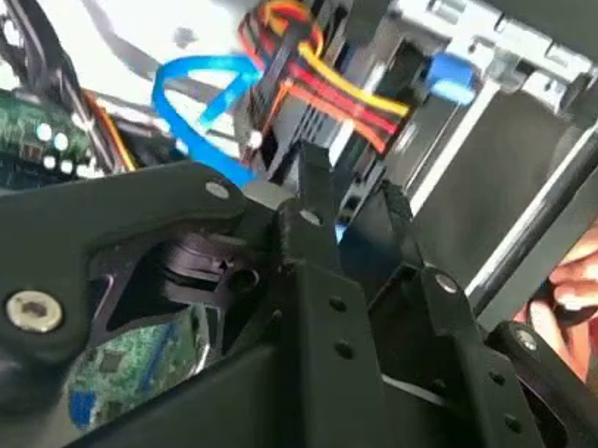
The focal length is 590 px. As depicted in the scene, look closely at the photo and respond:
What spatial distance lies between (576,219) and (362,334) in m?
0.172

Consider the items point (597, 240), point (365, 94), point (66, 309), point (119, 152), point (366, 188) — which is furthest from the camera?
point (597, 240)

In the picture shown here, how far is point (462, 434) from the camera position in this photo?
0.083 m

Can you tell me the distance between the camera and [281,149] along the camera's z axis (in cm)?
26.7

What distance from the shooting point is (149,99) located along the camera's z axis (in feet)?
1.124

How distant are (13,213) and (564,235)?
0.208 meters

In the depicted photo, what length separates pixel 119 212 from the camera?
3.58 inches

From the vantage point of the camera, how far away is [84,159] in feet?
1.083

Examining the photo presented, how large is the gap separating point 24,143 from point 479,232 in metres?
0.244

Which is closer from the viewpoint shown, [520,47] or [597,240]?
[520,47]

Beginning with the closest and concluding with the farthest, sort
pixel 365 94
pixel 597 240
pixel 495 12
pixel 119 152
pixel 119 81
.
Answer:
pixel 495 12
pixel 365 94
pixel 119 152
pixel 119 81
pixel 597 240

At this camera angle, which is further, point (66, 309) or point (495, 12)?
point (495, 12)

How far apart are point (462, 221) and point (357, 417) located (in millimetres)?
232

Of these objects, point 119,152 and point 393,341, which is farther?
point 119,152

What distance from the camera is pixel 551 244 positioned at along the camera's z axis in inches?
9.07

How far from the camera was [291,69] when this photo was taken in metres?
0.190

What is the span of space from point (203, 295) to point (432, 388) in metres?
0.044

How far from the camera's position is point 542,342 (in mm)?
120

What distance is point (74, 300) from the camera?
0.234 ft

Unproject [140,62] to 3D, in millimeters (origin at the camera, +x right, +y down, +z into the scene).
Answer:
(-89, -91, 329)

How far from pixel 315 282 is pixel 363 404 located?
2.5cm

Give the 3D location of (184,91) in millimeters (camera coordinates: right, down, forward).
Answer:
(-67, -78, 344)

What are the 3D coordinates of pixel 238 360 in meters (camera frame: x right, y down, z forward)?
(-0.008, 0.019, 0.081)
